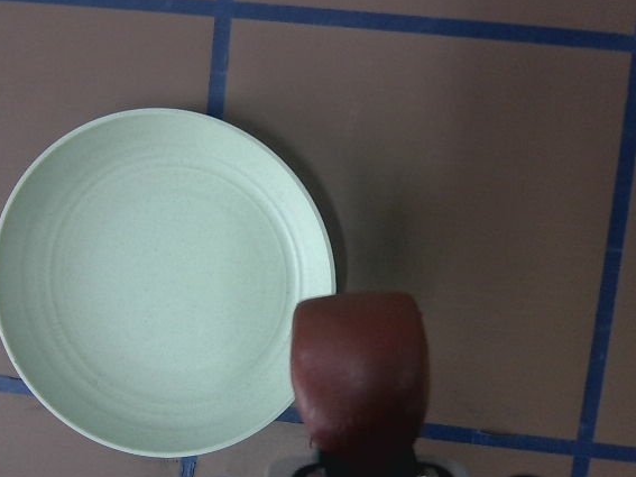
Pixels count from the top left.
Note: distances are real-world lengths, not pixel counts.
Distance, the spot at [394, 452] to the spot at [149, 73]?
roughly 265 mm
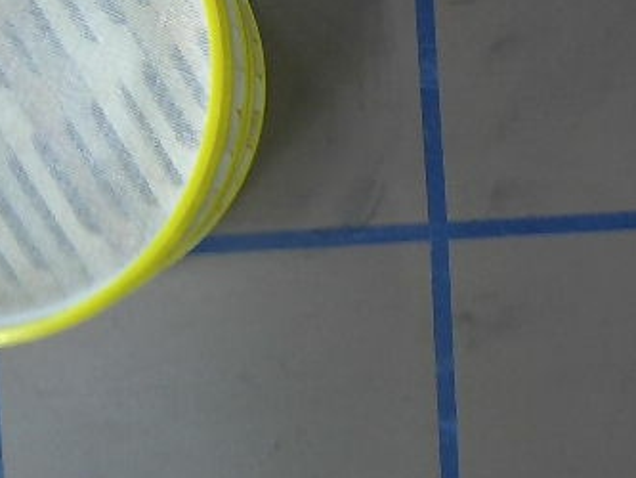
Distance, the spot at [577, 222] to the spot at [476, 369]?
roughly 96 mm
